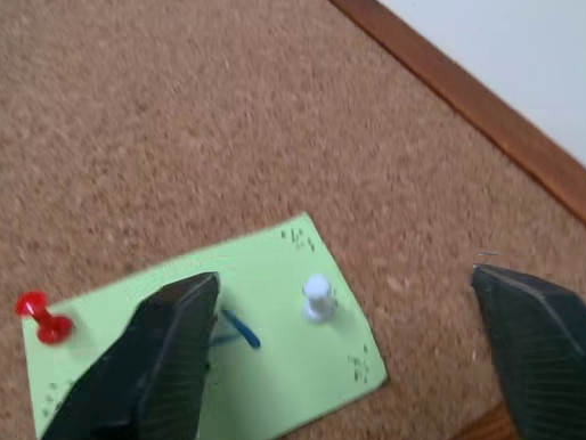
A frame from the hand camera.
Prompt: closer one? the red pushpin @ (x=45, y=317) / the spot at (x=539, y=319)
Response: The spot at (x=539, y=319).

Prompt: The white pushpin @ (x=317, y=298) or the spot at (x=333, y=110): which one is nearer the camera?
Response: The white pushpin @ (x=317, y=298).

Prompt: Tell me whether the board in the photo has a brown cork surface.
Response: Yes, it does.

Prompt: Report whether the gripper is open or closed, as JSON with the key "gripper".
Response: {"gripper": "open"}

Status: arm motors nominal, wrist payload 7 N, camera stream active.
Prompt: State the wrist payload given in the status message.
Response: The wrist payload is 7 N.

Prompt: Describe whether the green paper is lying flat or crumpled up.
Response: The green paper is lying flat against the board.

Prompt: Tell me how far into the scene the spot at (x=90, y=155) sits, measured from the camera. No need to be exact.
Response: 0.14 m.

